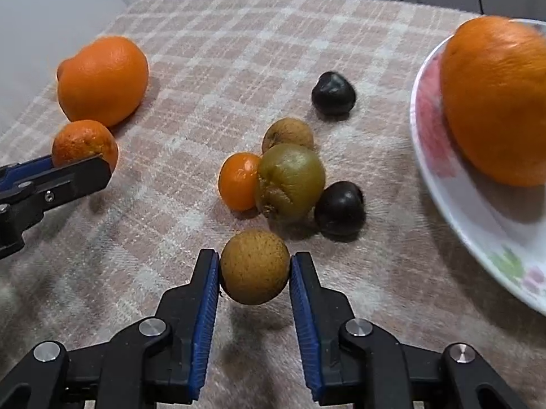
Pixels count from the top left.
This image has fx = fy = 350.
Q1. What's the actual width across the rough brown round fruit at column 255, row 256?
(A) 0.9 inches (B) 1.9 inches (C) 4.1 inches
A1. A

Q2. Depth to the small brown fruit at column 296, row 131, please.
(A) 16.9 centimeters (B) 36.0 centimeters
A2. A

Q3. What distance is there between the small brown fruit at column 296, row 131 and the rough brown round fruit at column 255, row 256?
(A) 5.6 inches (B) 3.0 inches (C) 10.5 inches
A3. B

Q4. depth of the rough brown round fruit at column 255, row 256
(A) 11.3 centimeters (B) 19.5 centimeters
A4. A

